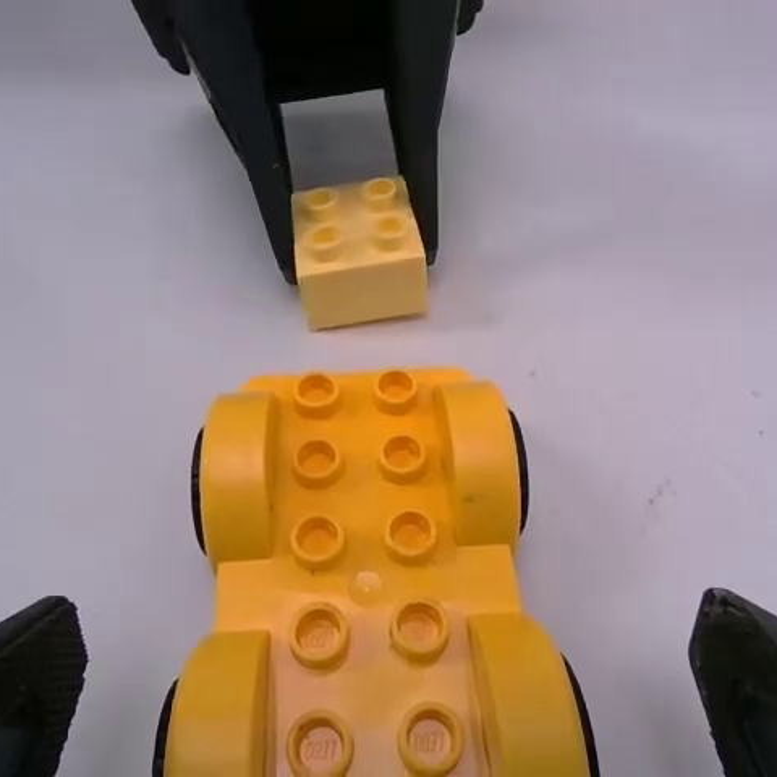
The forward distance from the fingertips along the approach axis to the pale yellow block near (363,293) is 0.087 metres.
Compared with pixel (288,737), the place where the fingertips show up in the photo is higher.
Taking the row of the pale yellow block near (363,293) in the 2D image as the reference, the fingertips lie below it.
